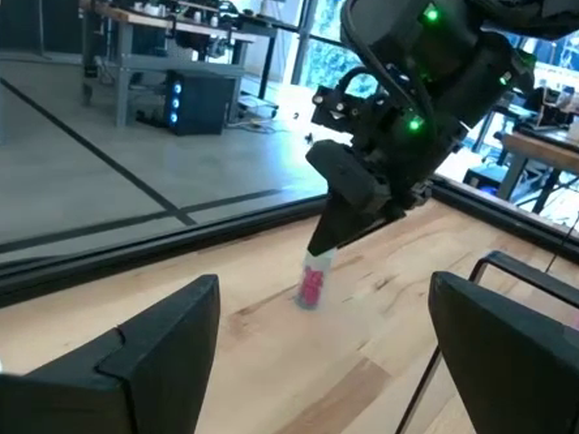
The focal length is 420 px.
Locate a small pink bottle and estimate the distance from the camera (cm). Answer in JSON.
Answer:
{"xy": [312, 283], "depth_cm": 38.6}

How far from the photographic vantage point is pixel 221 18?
10.610ft

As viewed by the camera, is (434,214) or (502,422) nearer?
(502,422)

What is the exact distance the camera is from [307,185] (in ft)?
9.40

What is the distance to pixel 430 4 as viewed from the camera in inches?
9.75

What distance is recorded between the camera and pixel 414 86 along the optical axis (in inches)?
10.84

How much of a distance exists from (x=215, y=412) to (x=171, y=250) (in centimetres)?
19.3

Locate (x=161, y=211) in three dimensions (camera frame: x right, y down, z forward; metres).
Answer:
(-0.642, -0.026, 2.106)

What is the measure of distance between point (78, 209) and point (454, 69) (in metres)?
2.00

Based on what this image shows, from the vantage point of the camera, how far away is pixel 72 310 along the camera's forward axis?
33.1 centimetres

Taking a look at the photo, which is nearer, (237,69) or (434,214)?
(434,214)

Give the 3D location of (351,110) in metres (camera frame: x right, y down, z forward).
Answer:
(0.049, -0.084, 0.335)

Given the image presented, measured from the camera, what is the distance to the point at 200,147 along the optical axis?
3.05 metres

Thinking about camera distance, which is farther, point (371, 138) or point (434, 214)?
point (434, 214)

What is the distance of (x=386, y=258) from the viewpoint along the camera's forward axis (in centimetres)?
52.9

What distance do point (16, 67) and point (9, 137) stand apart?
1.90m

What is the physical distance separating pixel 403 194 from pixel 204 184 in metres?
2.27

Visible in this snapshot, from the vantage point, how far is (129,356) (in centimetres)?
6.3
